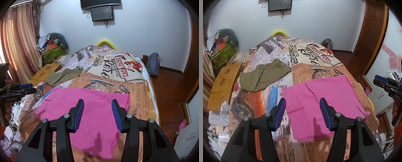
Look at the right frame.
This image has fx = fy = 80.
Could you check which is nearer to the camera, the printed bedspread at (327, 64) or the spot at (359, 97)? the spot at (359, 97)
What's the depth to the spot at (289, 44)? Use millimeters. 639 millimeters
Could you estimate how far the olive-green garment at (264, 76) is from the camera? Use millimeters. 417 millimeters
distance camera the spot at (275, 140)
Use millimeters. 148 millimeters
i need the depth for the spot at (345, 72)
Use millimeters. 448 millimeters
